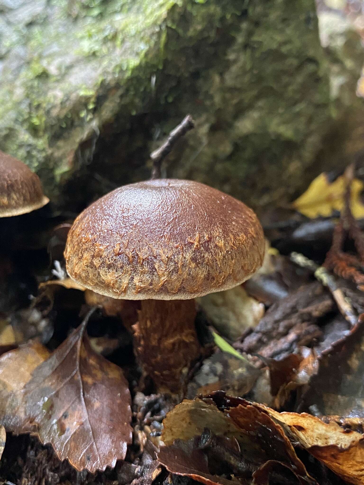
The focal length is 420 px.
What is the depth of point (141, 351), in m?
0.100
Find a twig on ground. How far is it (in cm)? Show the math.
Location: (329, 284)
Edges: (294, 252), (357, 322)
Span in the image = √((357 - 294)² + (322 - 252)²) = 94 px
Physical span ≈ 2.6 cm
Depth = focal length · physical span / span in the image = 420 · 2.6 / 94 = 11.6 cm
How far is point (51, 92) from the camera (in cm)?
12.1
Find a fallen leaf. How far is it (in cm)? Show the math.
Location: (232, 311)
Edges: (198, 304), (262, 316)
Span in the image = √((262 - 198)² + (316 - 304)²) = 65 px
Physical span ≈ 1.8 cm
Depth = focal length · physical span / span in the image = 420 · 1.8 / 65 = 11.6 cm
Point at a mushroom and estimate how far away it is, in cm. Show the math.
Location: (165, 261)
Edges: (159, 388), (174, 180)
Span in the image = √((174 - 159)² + (388 - 180)²) = 209 px
Physical span ≈ 4.1 cm
Depth = focal length · physical span / span in the image = 420 · 4.1 / 209 = 8.2 cm
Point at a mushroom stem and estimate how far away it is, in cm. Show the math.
Location: (167, 340)
Edges: (166, 300), (169, 390)
Span in the image = √((169 - 166)² + (390 - 300)²) = 90 px
Physical span ≈ 2.1 cm
Depth = focal length · physical span / span in the image = 420 · 2.1 / 90 = 9.8 cm
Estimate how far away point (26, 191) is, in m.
0.103
